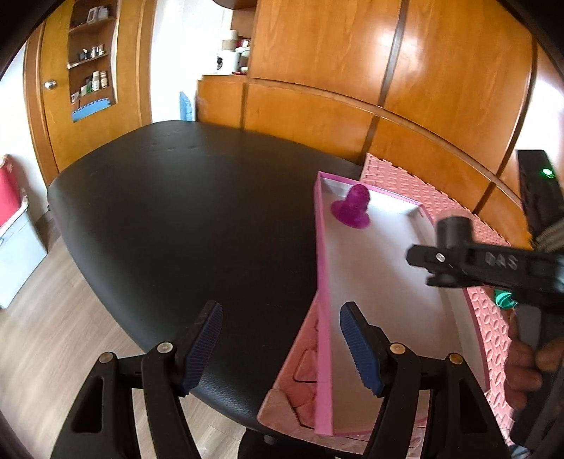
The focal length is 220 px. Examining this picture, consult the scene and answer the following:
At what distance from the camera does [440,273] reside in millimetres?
162

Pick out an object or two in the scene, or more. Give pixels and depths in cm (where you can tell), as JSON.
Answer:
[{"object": "red-topped bin", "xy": [11, 198]}, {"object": "pink-rimmed shallow box", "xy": [323, 282], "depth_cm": 16.9}, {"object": "black table", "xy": [194, 219], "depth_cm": 28.7}, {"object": "pink foam mat", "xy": [398, 173], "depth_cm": 45.4}]

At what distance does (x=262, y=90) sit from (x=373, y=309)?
0.624m

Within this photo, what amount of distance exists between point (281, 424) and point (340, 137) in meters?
0.605

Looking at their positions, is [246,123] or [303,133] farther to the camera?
[246,123]

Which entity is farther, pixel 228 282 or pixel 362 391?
pixel 228 282

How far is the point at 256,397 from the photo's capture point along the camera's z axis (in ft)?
0.470

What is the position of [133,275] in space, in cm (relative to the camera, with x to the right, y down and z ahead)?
(-17.6, 3.5, 21.4)

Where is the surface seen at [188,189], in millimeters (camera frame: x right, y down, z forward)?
(-156, -96, 337)

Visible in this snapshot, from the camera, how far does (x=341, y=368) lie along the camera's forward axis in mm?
146

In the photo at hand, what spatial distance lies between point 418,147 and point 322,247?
0.471 metres

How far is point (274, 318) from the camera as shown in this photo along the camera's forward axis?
0.197 metres

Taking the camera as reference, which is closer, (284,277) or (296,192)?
(284,277)

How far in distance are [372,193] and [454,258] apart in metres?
0.194

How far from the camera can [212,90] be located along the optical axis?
58.5 cm

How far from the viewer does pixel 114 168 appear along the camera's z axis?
0.380 metres

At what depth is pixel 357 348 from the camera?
0.086 meters

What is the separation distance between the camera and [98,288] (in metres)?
0.205
